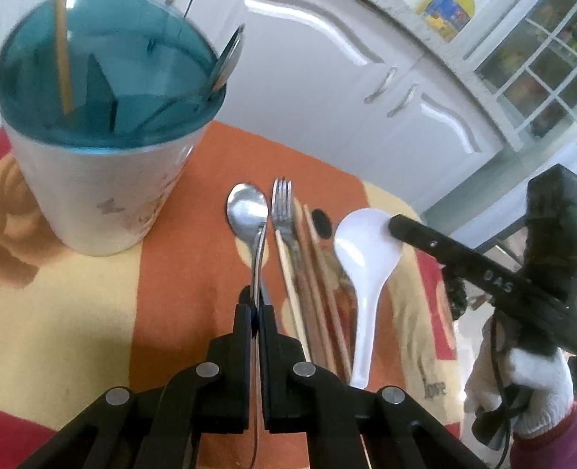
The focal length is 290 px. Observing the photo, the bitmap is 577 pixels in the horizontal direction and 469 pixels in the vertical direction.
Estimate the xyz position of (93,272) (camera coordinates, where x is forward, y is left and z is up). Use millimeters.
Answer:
(158, 128, -25)

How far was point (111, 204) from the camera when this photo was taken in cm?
11.6

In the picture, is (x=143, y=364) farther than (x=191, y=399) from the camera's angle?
Yes

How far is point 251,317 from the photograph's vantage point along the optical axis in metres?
0.11

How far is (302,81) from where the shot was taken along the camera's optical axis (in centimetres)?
53.2

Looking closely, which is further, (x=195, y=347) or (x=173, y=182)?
(x=195, y=347)

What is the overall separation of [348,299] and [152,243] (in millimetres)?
182

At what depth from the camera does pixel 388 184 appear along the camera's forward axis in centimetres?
81.5

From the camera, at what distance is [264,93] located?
55.1cm

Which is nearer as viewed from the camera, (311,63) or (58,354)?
(58,354)

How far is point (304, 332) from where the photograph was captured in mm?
221

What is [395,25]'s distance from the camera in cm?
41.7

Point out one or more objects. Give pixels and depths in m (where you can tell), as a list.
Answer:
- white spoon (365,239): 0.209 m
- utensil cup (101,184): 0.100 m
- chopstick (62,24)
- patterned cloth (68,314): 0.135 m
- larger spoon (247,214): 0.237 m

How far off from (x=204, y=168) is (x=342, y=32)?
41.6 cm

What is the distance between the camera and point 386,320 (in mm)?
284

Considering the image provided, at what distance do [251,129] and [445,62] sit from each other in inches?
18.42

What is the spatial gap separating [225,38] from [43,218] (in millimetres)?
460

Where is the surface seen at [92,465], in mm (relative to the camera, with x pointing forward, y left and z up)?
(34, 39, -48)
